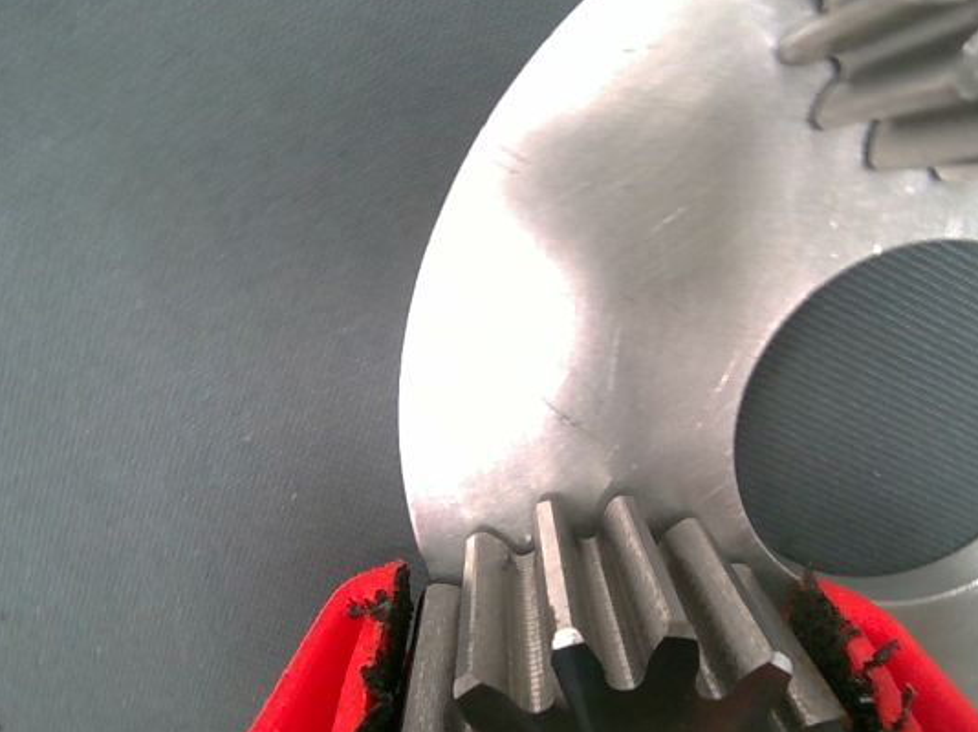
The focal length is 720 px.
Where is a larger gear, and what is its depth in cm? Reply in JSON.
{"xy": [616, 698], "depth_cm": 6.8}
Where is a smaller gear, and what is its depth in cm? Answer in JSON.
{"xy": [975, 72], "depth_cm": 6.5}
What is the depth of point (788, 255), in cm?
9.0
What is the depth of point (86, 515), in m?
0.11
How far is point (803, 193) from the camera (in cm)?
8.8
